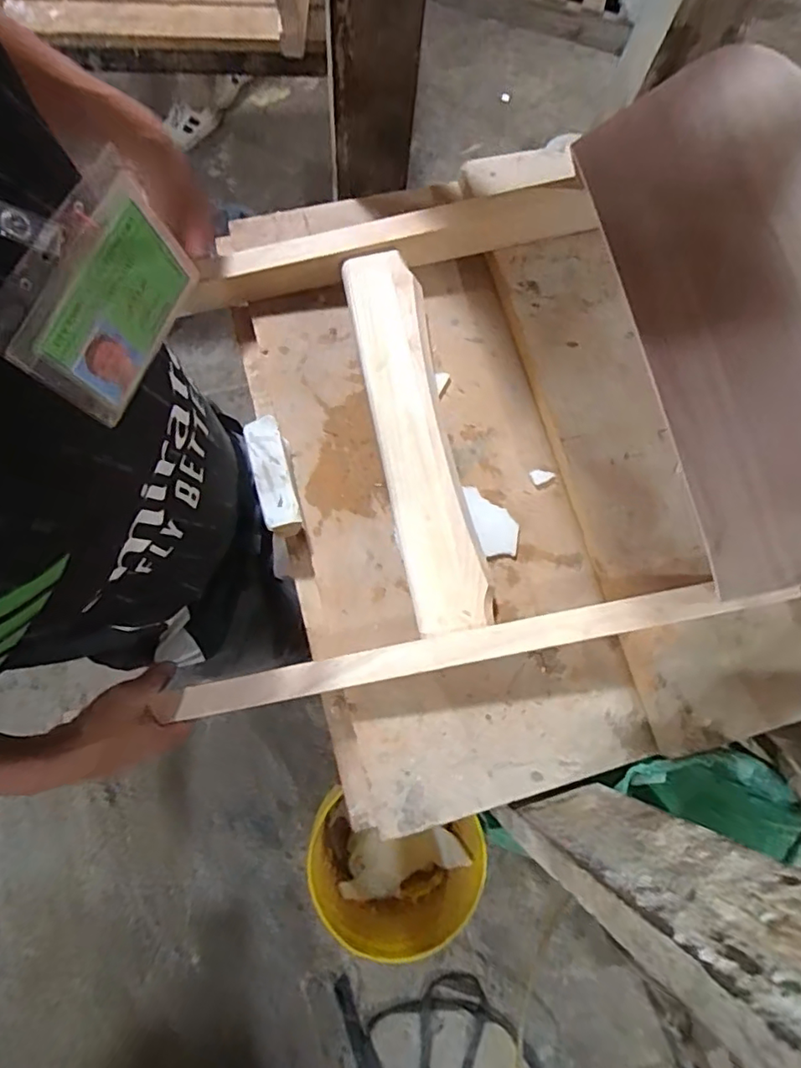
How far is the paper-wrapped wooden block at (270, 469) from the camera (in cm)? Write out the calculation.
Opposite edges: (259, 417), (287, 538)
Physical span ≈ 13.7 cm
Span in pixels = sqrt((287 - 259)^2 + (538 - 417)^2) = 124 px
Focal length ≈ 550 px
Depth = focal length * physical span / span in pixels = 550 * 13.7 / 124 = 60.8 cm
